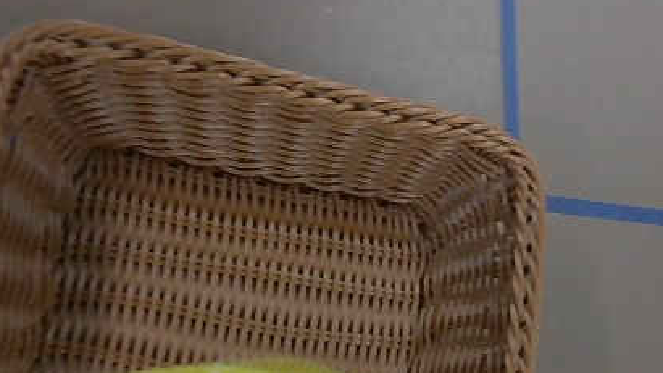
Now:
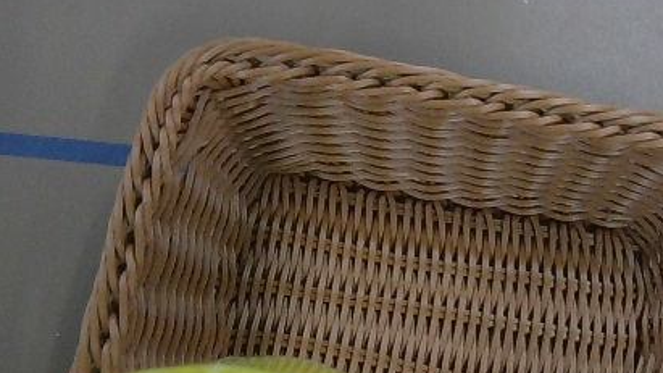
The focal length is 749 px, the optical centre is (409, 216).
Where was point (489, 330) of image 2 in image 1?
[296, 287]
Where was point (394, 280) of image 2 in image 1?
[212, 244]
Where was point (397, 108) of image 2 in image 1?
[214, 92]
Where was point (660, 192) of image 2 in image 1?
[436, 173]
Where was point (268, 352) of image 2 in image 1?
[96, 309]
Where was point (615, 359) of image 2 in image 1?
[402, 311]
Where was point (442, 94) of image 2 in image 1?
[253, 81]
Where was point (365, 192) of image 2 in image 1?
[185, 167]
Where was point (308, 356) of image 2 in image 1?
[132, 311]
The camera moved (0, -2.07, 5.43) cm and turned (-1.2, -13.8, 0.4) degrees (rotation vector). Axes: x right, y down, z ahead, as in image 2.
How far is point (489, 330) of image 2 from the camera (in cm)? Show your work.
Same point in image 1: (296, 287)
Lens distortion: small
Without the rotation = (296, 287) rotated by (1.2, 13.8, -0.4) degrees = (478, 271)
Disparity in y = 271 − 330 = -59 px
Pixels from centre = 271 − 216 = 55 px
Depth = (focal length × move down − pixels from centre × move ahead) ÷ disparity = (749 × (-2.07) − 55 × 5.43) ÷ (-59) = (-1550.43 − 298.65) ÷ (-59) = -1849.08 ÷ (-59) = 31.3 cm
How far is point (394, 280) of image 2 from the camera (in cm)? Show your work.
Same point in image 1: (212, 244)
Lens distortion: small
Without the rotation = (212, 244) rotated by (1.2, 13.8, -0.4) degrees = (397, 228)
Disparity in y = 228 − 280 = -52 px
Pixels from centre = 228 − 216 = 12 px
Depth = (focal length × move down − pixels from centre × move ahead) ÷ disparity = (749 × (-2.07) − 12 × 5.43) ÷ (-52) = (-1550.43 − 65.16) ÷ (-52) = -1615.59 ÷ (-52) = 31.1 cm
